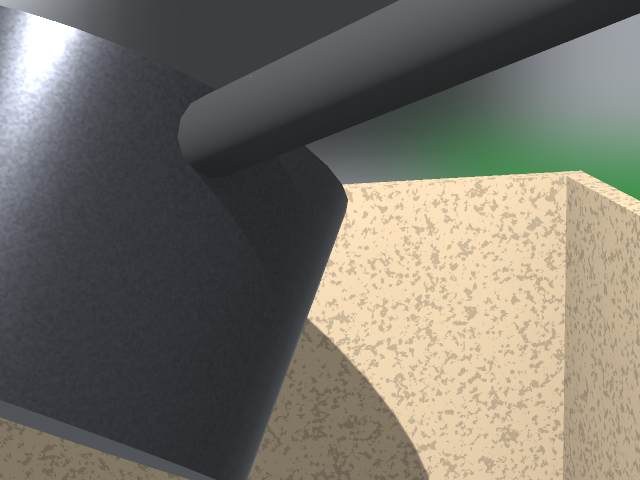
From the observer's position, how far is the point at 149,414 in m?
0.337

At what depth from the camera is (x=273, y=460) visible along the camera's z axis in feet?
1.744

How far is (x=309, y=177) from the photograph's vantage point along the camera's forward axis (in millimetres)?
373

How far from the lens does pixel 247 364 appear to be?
364 millimetres

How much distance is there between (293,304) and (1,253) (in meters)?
0.093

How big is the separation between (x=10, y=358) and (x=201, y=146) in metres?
0.071

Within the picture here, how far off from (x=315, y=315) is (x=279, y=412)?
0.043 m

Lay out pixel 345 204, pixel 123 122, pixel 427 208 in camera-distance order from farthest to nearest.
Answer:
pixel 427 208, pixel 345 204, pixel 123 122

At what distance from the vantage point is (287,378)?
1.721ft

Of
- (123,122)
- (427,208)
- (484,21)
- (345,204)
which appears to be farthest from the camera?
(427,208)

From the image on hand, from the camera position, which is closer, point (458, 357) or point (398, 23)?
point (398, 23)

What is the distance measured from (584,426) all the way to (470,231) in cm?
9.0

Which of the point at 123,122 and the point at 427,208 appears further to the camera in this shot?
the point at 427,208

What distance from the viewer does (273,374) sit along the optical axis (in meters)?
0.381

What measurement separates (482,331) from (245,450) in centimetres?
18.0

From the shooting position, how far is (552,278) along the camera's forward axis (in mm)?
531

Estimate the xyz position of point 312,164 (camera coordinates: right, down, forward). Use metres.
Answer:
(-0.002, -0.022, 0.373)

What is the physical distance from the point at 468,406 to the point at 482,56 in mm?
297

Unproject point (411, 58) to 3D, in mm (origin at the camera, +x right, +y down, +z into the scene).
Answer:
(19, -38, 273)

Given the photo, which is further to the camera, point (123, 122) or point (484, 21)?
point (123, 122)

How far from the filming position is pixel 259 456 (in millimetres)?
530

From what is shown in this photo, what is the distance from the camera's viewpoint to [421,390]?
1.752ft

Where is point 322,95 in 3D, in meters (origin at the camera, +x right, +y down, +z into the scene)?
(0.001, -0.033, 0.296)
